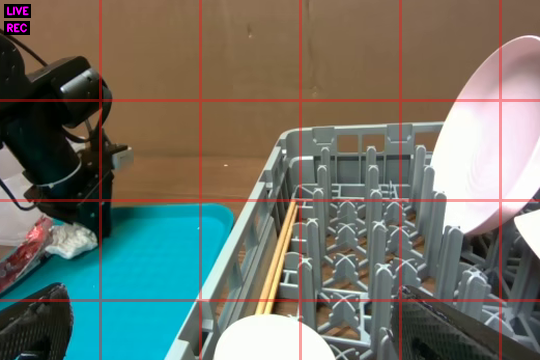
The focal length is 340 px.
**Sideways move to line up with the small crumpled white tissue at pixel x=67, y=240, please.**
Left by 219 mm.

